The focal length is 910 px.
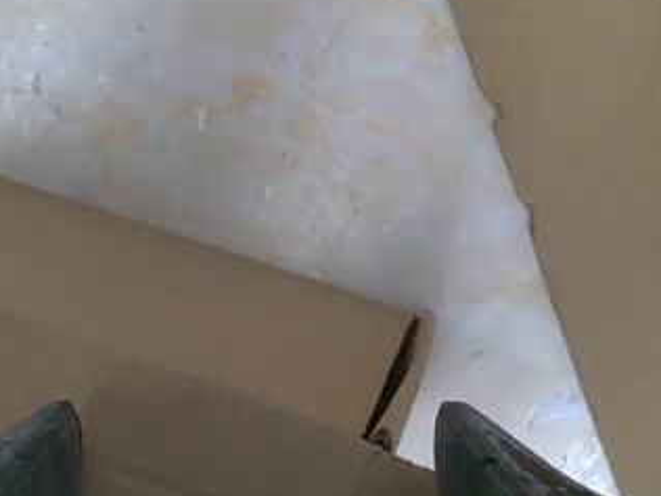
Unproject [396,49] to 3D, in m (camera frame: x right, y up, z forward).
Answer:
(0.020, 0.061, 0.285)

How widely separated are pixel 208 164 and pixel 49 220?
0.193ft

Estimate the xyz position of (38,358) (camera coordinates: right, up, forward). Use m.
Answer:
(-0.052, -0.020, 0.157)

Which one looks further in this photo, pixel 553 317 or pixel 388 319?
pixel 553 317

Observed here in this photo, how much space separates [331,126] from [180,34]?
5.8cm

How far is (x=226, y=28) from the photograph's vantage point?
292mm

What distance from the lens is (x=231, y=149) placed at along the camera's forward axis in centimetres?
29.3

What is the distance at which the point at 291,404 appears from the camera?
15.7 centimetres

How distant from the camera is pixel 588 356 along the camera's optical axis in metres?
0.28

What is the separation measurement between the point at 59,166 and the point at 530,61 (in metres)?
0.15

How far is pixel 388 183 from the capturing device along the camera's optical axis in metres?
0.29

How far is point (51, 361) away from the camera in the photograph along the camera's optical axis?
0.16 meters

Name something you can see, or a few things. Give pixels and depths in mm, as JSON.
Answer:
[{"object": "box", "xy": [24, 277], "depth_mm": 188}]

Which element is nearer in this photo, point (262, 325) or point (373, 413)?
point (373, 413)

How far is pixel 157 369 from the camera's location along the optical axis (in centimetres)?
15.7

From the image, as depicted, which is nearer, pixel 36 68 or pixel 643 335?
pixel 643 335

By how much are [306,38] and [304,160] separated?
0.124 feet

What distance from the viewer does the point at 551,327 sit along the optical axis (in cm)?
28.1
